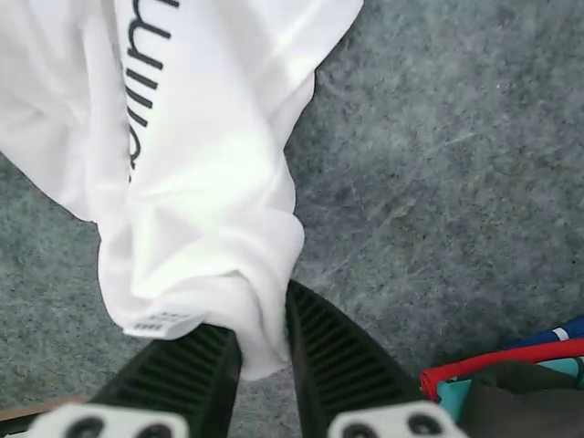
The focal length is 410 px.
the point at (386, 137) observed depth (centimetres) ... 18.5
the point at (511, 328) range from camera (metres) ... 0.222
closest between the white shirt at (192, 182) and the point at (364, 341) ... point at (364, 341)
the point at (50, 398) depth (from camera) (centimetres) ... 22.6
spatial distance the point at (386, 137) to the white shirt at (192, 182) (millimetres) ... 94
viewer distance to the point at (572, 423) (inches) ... 6.4
